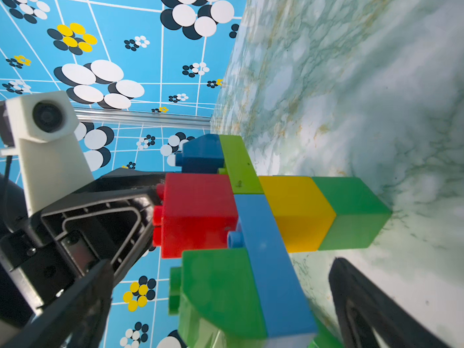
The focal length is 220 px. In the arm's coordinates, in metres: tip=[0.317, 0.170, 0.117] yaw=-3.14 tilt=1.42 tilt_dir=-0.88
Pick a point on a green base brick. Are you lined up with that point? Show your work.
Green base brick: at (352, 212)
Going straight down, the gripper lands at: (217, 272)
Offset right in the picture ≈ -0.003 m
Offset up in the picture ≈ 0.027 m
Picture right, in the arm's axes = (cos(yaw), sin(yaw)) = (cos(-3.14), sin(-3.14)) = (-1.000, -0.002)
Picture up, in the arm's axes = (-sin(yaw), cos(yaw)) = (0.002, -1.000)
Move = offset right × picture right + offset up × picture up = -0.003 × (-1.000, -0.002) + 0.027 × (0.002, -1.000) = (0.003, -0.027) m
Target = tip + move = (0.317, 0.170) + (0.003, -0.027) = (0.320, 0.143) m
Length of the move = √(0.003² + (-0.027)²) = 0.027 m
Lined up (within 0.02 m)? 0.027 ≥ 0.02, so no
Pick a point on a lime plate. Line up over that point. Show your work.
Lime plate: at (235, 161)
Going straight down, the gripper lands at: (217, 272)
Offset right in the picture ≈ -0.029 m (measured in the arm's xy plane; from this camera angle, the point appears right of the landing spot)
Offset up in the picture ≈ 0.059 m
Picture right, in the arm's axes = (cos(yaw), sin(yaw)) = (cos(-3.14), sin(-3.14)) = (-1.000, -0.002)
Picture up, in the arm's axes = (-sin(yaw), cos(yaw)) = (0.002, -1.000)
Move = offset right × picture right + offset up × picture up = -0.029 × (-1.000, -0.002) + 0.059 × (0.002, -1.000) = (0.029, -0.059) m
Target = tip + move = (0.317, 0.170) + (0.029, -0.059) = (0.346, 0.111) m
Length of the move = √(0.029² + (-0.059)²) = 0.066 m
Lined up to begin with (within 0.02 m)? 0.066 ≥ 0.02, so no
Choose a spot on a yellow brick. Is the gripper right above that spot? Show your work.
Yellow brick: at (294, 212)
Going straight down, the gripper lands at: (217, 272)
Offset right in the picture ≈ -0.006 m (measured in the arm's xy plane; from this camera angle, the point appears right of the landing spot)
Offset up in the picture ≈ 0.026 m
Picture right, in the arm's axes = (cos(yaw), sin(yaw)) = (cos(-3.14), sin(-3.14)) = (-1.000, -0.002)
Picture up, in the arm's axes = (-sin(yaw), cos(yaw)) = (0.002, -1.000)
Move = offset right × picture right + offset up × picture up = -0.006 × (-1.000, -0.002) + 0.026 × (0.002, -1.000) = (0.006, -0.026) m
Target = tip + move = (0.317, 0.170) + (0.006, -0.026) = (0.323, 0.144) m
Length of the move = √(0.006² + (-0.026)²) = 0.027 m
Lined up (within 0.02 m)? 0.027 ≥ 0.02, so no
